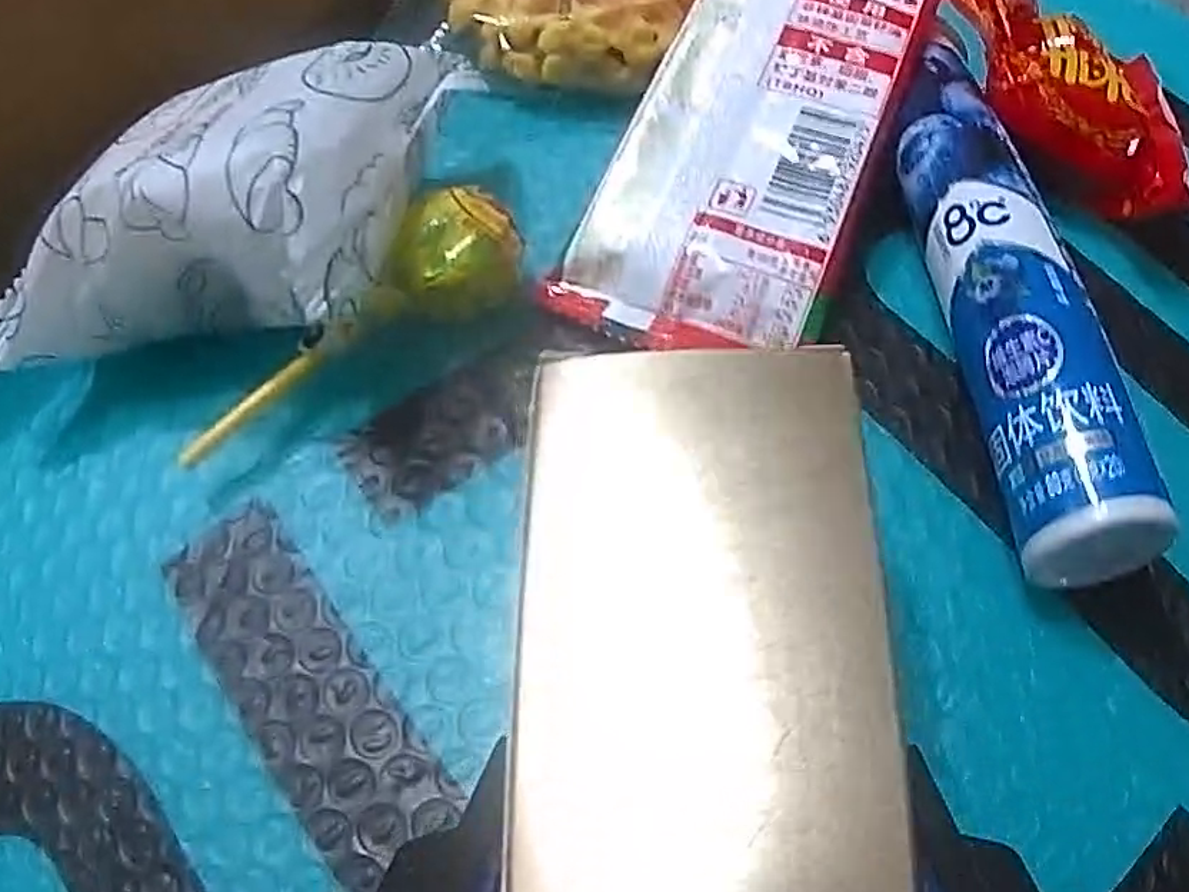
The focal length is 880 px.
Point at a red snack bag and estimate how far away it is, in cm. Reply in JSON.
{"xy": [1073, 80], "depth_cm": 18.2}
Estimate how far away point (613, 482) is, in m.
0.107
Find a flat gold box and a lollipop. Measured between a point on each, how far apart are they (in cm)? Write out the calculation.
Flat gold box: at (705, 714), depth ≈ 9.3 cm
Lollipop: at (452, 256), depth ≈ 16.2 cm
Difference in the image plane ≈ 8.8 cm
Depth difference = 16.2 - 9.3 = 6.9 cm
Straight-line distance = √(difference in the image plane² + depth difference²) = √(8.8² + 6.9²) = 11.2 cm
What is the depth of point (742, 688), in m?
0.094
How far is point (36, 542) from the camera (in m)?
0.144
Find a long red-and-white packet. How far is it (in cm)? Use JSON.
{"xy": [756, 139], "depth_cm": 17.9}
